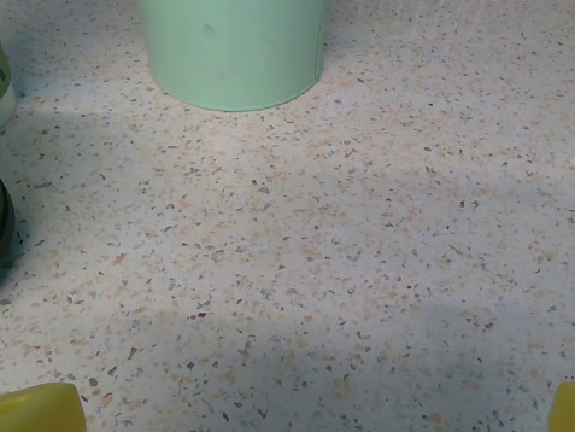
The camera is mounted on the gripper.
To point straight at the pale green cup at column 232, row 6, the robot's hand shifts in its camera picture up.
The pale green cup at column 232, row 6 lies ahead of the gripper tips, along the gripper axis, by 16.9 cm.
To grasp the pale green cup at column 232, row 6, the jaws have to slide left.
